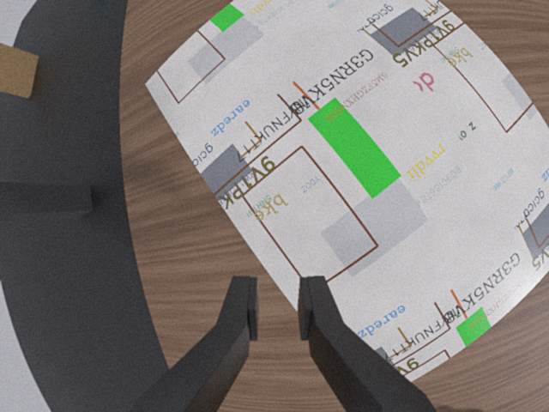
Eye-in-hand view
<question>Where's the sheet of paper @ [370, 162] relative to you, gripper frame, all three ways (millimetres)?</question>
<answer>52 right, 31 up and 66 forward</answer>
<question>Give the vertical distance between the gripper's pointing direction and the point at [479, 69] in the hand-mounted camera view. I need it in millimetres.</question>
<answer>98 up</answer>
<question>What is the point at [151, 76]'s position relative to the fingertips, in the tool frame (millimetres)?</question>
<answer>102 left, 91 up and 140 forward</answer>
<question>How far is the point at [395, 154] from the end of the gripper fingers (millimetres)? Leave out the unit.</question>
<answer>99</answer>
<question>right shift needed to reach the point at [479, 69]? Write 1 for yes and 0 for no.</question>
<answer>1</answer>
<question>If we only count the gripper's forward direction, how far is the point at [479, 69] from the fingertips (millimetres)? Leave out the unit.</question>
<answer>67</answer>
